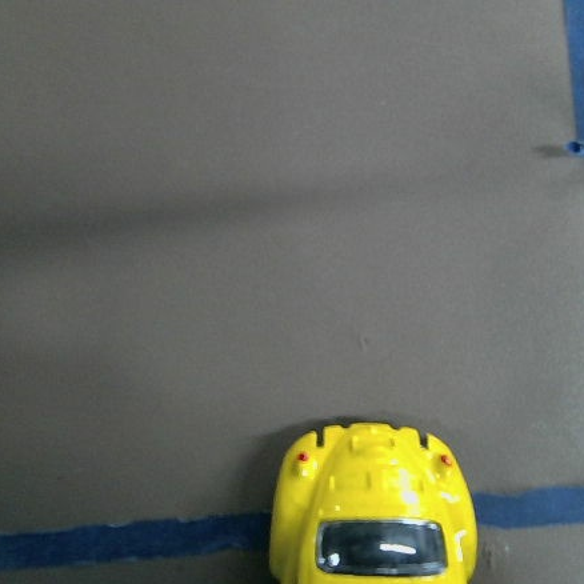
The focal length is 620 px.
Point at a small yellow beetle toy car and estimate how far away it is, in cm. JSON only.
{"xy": [374, 543], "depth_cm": 12.5}
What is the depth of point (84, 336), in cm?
16.0
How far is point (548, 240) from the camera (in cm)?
16.0
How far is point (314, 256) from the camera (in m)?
0.160
